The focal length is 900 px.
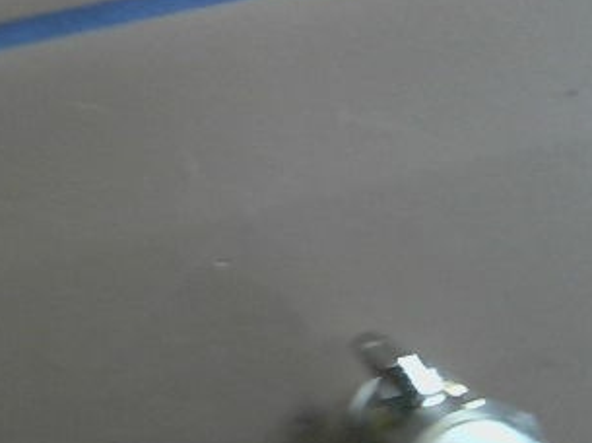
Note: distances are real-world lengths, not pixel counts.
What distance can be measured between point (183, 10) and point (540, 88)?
0.136m

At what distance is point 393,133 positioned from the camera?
1.103 feet

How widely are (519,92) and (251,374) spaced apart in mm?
144

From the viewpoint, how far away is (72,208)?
1.039 ft

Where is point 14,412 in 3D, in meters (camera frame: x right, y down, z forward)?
(-0.099, 0.068, 0.312)

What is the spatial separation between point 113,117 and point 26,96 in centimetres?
3.2

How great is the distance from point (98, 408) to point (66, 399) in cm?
1.2

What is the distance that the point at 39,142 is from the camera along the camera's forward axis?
0.315 meters

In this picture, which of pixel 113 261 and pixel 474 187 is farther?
pixel 474 187

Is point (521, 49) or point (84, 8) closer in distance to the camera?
point (84, 8)

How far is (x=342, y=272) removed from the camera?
0.332 m

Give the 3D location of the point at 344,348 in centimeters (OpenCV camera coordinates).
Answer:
(1.7, 4.6, 33.2)

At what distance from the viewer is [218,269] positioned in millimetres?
325

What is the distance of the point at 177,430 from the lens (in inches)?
12.66

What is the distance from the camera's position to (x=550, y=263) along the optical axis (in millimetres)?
345

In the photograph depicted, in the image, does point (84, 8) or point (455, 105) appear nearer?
point (84, 8)

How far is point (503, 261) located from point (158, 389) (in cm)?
13.5

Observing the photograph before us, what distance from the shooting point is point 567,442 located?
0.345m

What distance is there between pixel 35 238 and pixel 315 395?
4.53 inches

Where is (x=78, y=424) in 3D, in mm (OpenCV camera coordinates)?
(-77, 72, 316)

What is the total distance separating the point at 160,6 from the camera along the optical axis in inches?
12.72
